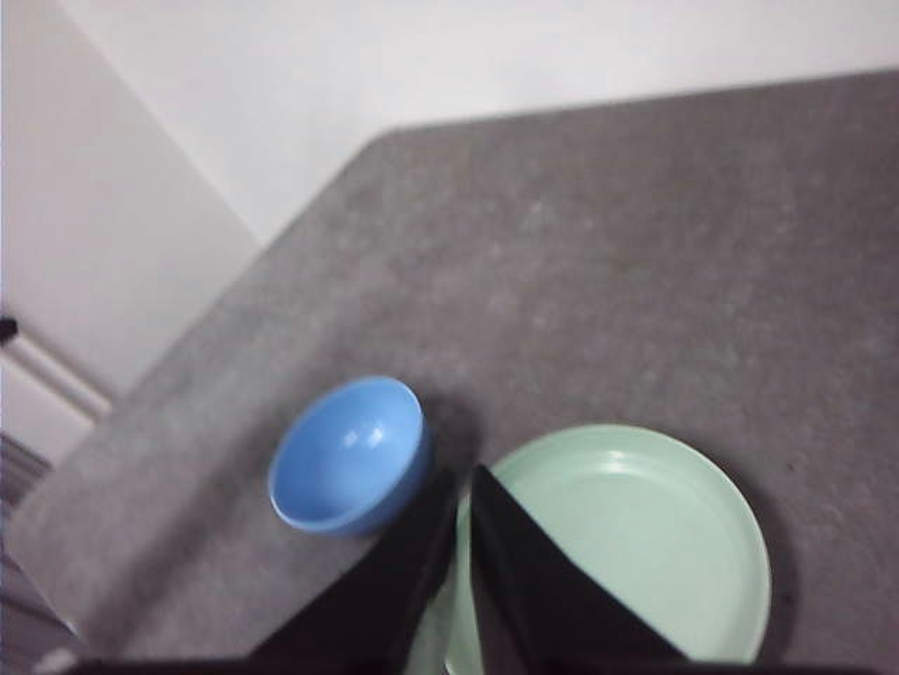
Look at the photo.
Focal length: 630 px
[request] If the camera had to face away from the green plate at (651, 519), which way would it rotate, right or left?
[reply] left
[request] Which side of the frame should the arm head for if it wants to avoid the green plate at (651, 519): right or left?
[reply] left
